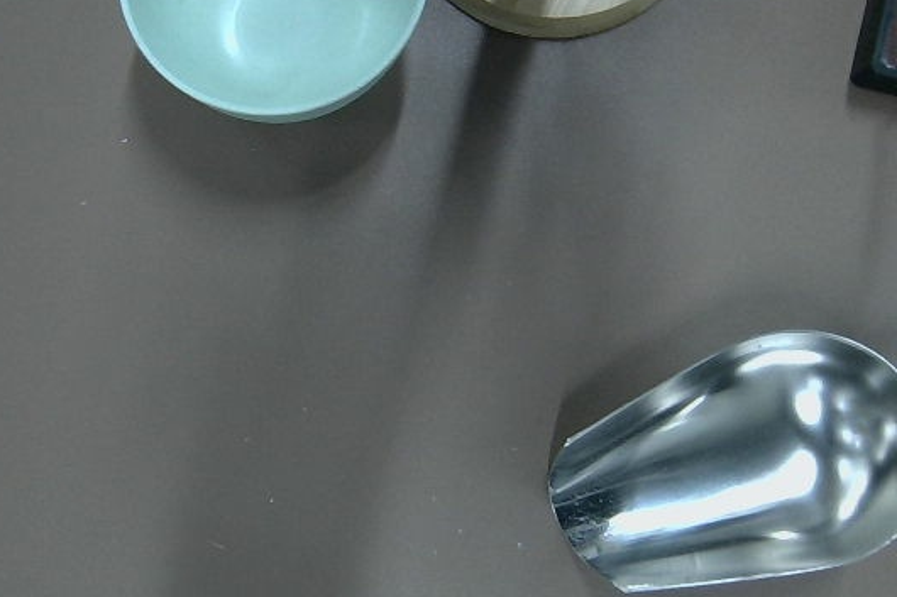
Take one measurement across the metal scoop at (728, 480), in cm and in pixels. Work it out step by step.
True span ≈ 9.7 cm
Opposite edges: (713, 356), (741, 579)
Span in the image = √((741 - 713)² + (579 - 356)²) = 225 px
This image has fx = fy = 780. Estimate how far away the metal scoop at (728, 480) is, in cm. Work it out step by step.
Distance from the camera = focal length · true span / span in the image = 780 · 9.7 / 225 = 33.6 cm
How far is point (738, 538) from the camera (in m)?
0.336
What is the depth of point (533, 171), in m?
0.376
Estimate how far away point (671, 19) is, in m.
0.381
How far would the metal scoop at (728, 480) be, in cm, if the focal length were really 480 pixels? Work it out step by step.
Distance from the camera = focal length · true span / span in the image = 480 · 9.7 / 225 = 20.7 cm
